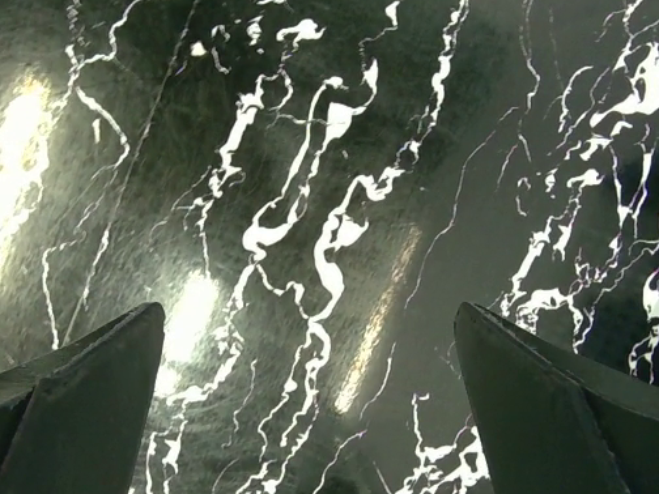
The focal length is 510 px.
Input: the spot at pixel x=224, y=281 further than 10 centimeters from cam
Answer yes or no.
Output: yes
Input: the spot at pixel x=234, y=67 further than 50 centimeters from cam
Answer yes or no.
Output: no
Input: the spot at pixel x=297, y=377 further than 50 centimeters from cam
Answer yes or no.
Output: no
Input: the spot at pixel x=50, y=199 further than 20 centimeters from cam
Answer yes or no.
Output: yes
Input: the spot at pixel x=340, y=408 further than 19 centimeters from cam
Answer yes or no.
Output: yes
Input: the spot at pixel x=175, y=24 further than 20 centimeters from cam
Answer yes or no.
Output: yes
